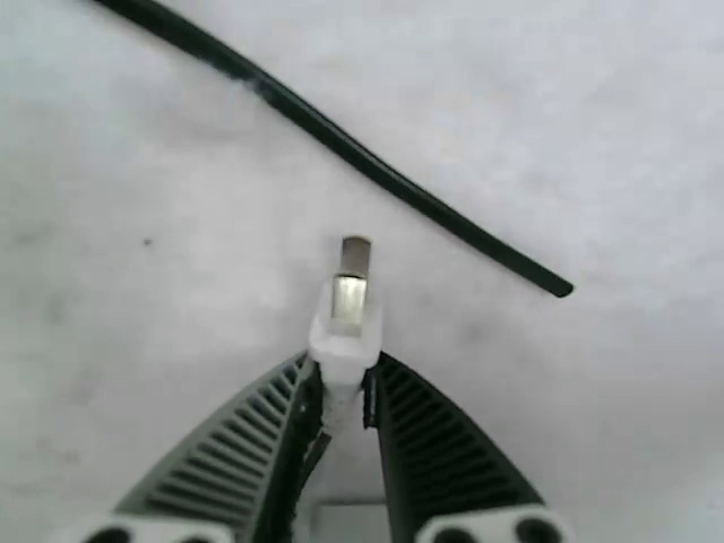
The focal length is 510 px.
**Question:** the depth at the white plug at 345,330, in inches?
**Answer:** About 4.3 inches

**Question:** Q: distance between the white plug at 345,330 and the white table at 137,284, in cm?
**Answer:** About 4.4 centimeters

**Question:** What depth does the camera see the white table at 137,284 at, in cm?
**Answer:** About 10.4 centimeters

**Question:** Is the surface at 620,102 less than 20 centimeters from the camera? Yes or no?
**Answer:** Yes

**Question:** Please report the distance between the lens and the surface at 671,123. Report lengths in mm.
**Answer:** About 95 millimeters

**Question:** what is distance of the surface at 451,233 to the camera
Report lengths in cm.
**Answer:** About 10.4 centimeters

